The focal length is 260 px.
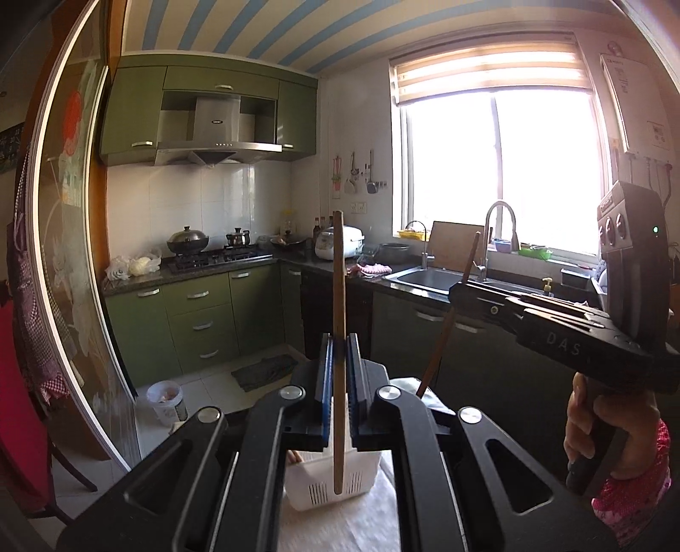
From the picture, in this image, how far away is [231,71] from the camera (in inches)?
54.62

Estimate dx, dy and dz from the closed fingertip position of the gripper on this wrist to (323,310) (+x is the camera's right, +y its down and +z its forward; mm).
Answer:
(-85, 159, 1435)

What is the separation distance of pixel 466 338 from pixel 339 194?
5.112 ft

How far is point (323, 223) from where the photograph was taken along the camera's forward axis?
7.116 feet

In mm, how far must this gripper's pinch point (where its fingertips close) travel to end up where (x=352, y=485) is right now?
310

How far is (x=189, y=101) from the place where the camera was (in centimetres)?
141.5

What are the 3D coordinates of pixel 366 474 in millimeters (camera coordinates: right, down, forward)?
(40, 276, 291)

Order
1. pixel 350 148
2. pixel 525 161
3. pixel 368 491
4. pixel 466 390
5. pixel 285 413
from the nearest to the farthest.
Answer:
1. pixel 285 413
2. pixel 368 491
3. pixel 466 390
4. pixel 525 161
5. pixel 350 148

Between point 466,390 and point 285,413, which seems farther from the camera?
point 466,390

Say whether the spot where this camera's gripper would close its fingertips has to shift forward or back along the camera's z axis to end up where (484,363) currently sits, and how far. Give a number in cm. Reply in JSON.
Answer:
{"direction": "forward", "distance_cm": 71.9}

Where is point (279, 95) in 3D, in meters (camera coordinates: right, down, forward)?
(-0.474, -1.484, 1.713)

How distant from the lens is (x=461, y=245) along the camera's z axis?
52.80 inches

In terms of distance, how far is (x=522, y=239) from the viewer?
120.6 centimetres

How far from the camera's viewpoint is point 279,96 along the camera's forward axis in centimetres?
171.9

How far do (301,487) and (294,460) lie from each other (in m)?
0.066

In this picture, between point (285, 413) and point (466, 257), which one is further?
point (466, 257)

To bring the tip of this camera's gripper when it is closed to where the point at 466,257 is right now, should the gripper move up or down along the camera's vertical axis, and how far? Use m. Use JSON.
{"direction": "up", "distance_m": 0.145}

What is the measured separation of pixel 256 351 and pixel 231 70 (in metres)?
2.199

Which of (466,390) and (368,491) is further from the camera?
(466,390)

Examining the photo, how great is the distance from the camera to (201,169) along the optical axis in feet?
5.951

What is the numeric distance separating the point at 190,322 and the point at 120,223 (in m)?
0.991

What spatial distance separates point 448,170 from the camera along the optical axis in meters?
1.488

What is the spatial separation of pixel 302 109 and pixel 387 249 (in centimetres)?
143.1

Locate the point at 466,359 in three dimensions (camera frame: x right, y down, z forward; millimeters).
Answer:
(508, 322, 910)

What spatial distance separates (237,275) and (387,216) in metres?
1.114

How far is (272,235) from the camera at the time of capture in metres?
2.365

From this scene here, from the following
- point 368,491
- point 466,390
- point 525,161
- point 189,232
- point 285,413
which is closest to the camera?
point 285,413
